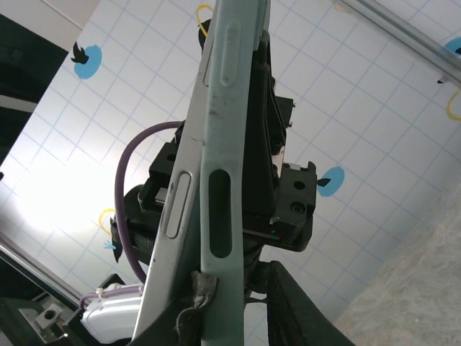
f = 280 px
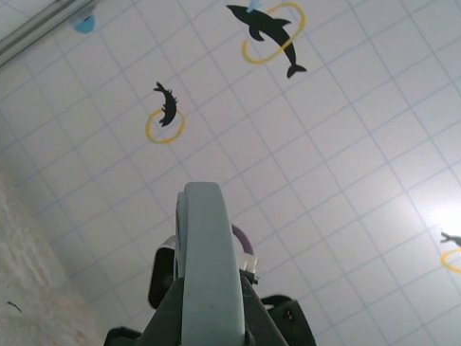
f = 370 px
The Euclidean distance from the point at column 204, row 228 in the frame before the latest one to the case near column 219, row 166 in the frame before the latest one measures 0.7 inches.
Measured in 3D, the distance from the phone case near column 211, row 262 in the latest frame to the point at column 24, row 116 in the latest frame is 30.2 inches.
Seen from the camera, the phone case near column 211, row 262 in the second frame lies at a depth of 3.2 inches.
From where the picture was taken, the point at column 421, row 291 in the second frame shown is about 29.1 inches away.
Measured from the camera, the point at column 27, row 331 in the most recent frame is 20.0 inches away.
